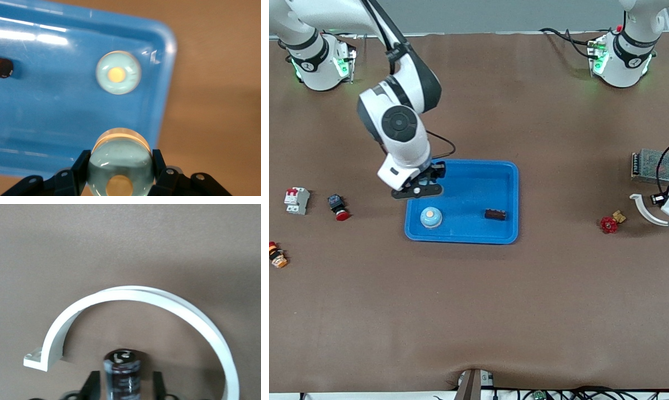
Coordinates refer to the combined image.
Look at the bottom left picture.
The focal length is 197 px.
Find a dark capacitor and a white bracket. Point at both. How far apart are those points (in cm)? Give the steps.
Dark capacitor: pixel (121, 389), depth ≈ 14.9 cm
White bracket: pixel (141, 295), depth ≈ 13.0 cm
Offset across the image ≈ 7.1 cm
Depth offset = 14.9 − 13.0 = 1.9 cm
Distance = √(offset across the image² + depth offset²) = √(7.1² + 1.9²) = 7.3 cm
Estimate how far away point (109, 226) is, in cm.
14.5
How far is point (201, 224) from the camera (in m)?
0.130
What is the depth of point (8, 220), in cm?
16.4
